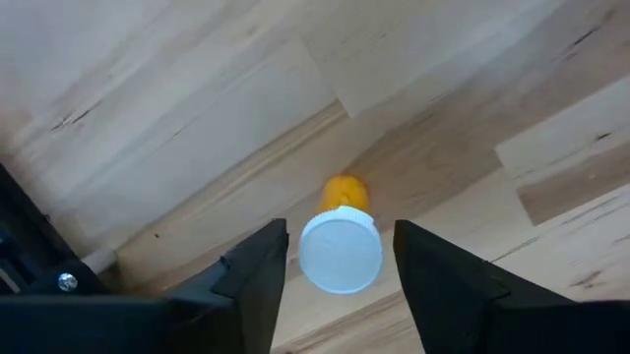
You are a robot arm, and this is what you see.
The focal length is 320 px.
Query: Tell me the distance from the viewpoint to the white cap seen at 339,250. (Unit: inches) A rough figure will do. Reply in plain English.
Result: Roughly 4 inches from the viewpoint.
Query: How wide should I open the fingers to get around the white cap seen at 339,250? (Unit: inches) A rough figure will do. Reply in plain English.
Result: Maybe 1 inch.
